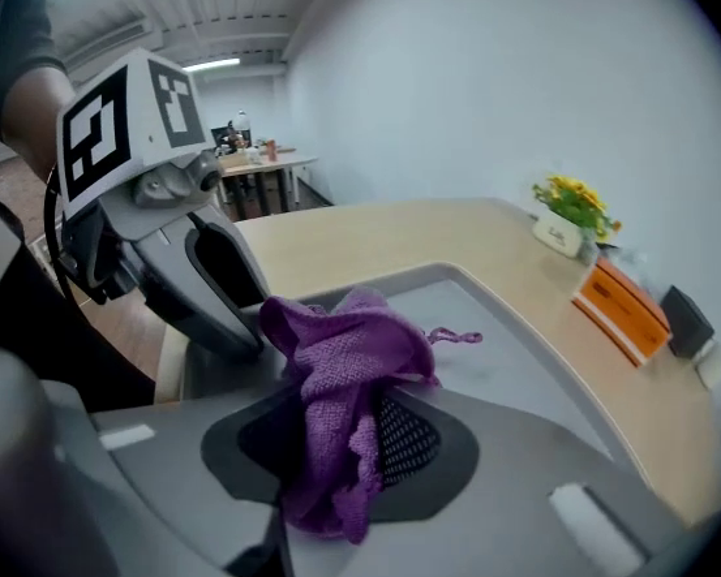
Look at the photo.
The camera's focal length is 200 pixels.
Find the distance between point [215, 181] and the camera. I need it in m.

0.108 m

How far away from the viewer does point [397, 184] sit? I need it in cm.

120.5 cm

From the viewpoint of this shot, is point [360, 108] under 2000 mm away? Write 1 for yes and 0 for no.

1

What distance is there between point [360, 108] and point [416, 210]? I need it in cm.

149.6 cm

